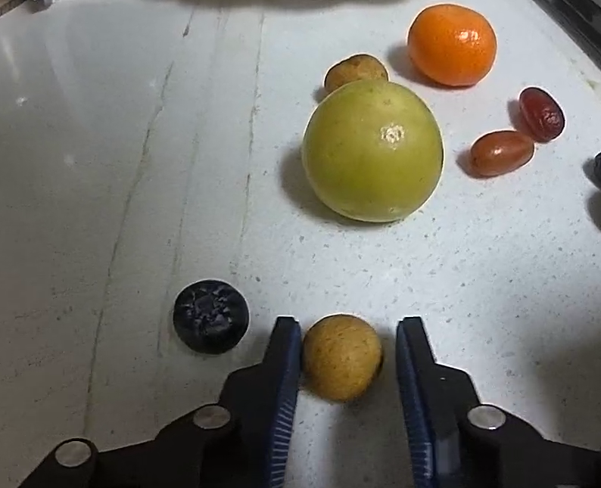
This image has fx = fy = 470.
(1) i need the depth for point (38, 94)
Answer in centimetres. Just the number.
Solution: 23.8
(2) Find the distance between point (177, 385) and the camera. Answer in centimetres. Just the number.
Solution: 13.1
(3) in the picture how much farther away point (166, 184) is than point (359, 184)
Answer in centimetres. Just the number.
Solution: 4.1
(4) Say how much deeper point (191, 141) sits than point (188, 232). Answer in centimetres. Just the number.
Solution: 3.2
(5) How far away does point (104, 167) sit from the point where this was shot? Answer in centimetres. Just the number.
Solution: 19.2
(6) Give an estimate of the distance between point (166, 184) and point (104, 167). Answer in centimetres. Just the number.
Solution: 3.6
